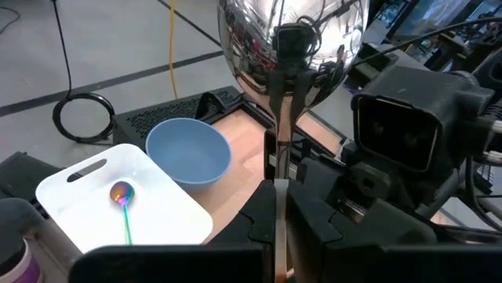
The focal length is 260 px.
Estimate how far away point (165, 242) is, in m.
0.39
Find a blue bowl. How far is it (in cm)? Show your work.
Position in the image: (188, 153)
Opposite edges: (161, 122), (220, 178)
Size in the image = sqrt((220 - 161)^2 + (178 - 122)^2) = 81 px
Real size ≈ 14.7 cm
Depth = focal length * real size / size in the image = 260 * 14.7 / 81 = 47.2 cm
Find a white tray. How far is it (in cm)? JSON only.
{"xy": [74, 196], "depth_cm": 36.5}
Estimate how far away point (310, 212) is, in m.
0.07
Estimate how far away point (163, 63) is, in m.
2.13
